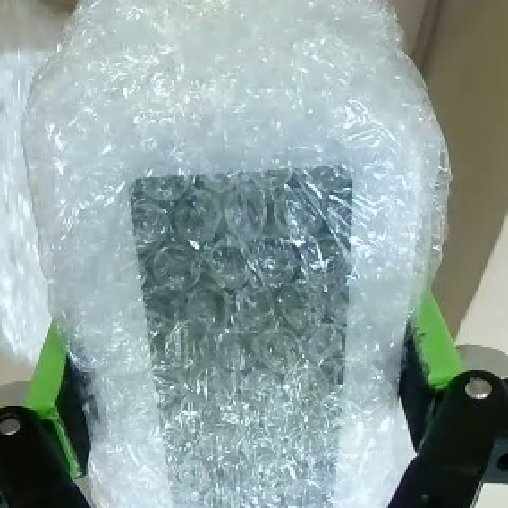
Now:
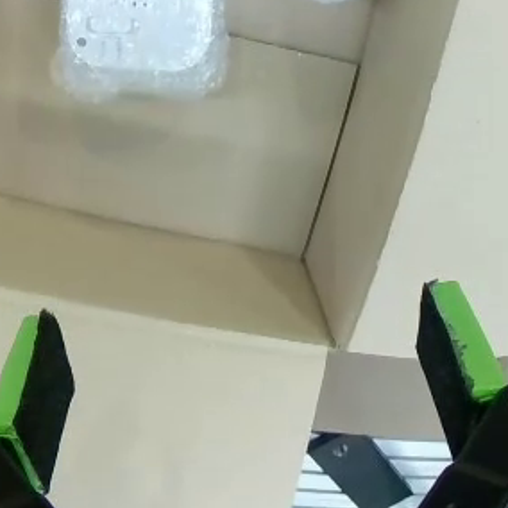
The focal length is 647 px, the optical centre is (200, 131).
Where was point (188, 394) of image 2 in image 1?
out of view
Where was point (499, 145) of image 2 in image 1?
hidden
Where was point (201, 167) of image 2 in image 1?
hidden
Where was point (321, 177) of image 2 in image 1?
hidden
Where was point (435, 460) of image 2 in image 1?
out of view
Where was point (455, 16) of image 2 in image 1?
hidden
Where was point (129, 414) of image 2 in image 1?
out of view
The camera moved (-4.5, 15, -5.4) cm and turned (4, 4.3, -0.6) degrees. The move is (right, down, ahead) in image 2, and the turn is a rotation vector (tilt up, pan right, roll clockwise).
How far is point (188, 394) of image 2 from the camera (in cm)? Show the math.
Match in image 1: out of view, so can't triangulate
Depth by eye ≈ 29.7 cm
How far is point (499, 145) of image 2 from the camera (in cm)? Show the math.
Match in image 1: hidden, so can't triangulate
Depth by eye ≈ 26.9 cm
